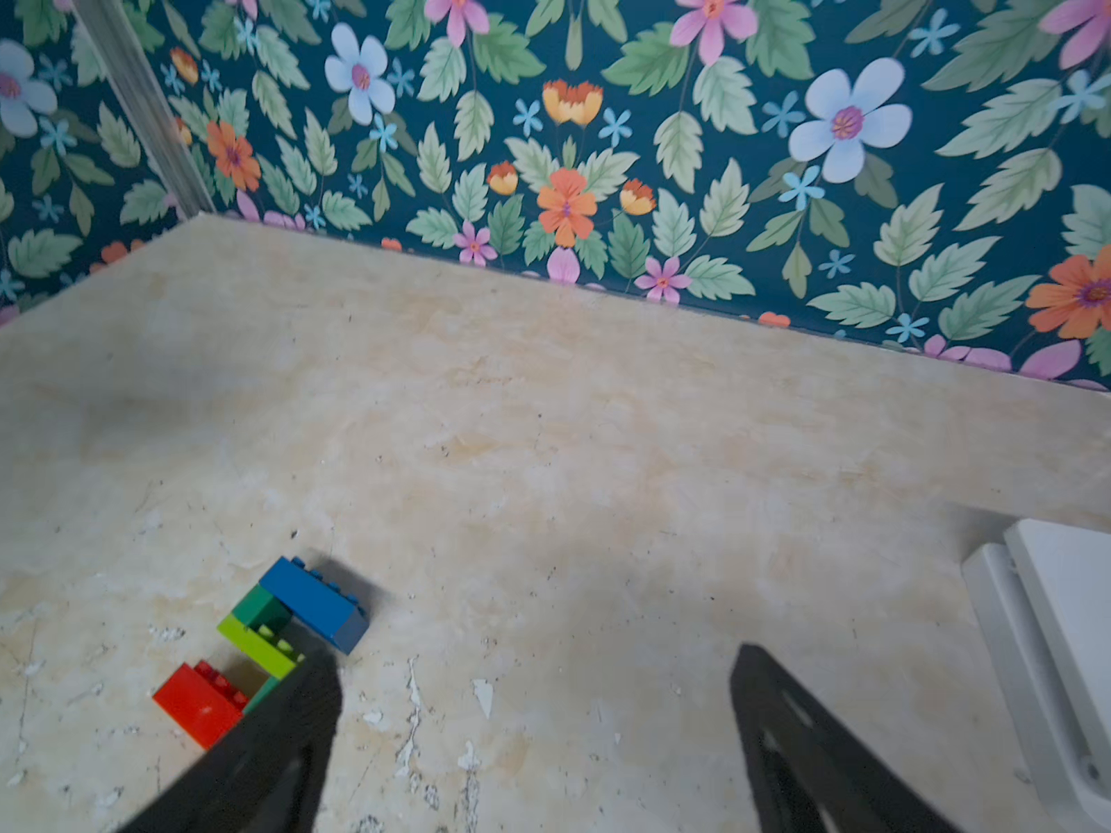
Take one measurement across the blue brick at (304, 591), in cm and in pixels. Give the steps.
Physical span: about 7.0 cm
Endpoints: (271, 567), (362, 635)
Span in pixels = sqrt((362 - 271)^2 + (635 - 567)^2) = 114 px
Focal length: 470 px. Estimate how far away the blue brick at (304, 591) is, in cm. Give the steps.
Distance from the camera = focal length * physical span / span in pixels = 470 * 7.0 / 114 = 28.9 cm
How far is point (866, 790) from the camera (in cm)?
6.1
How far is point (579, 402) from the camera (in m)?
0.430
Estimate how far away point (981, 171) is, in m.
0.380
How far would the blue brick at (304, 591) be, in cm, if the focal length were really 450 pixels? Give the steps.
Distance from the camera = focal length * physical span / span in pixels = 450 * 7.0 / 114 = 27.6 cm
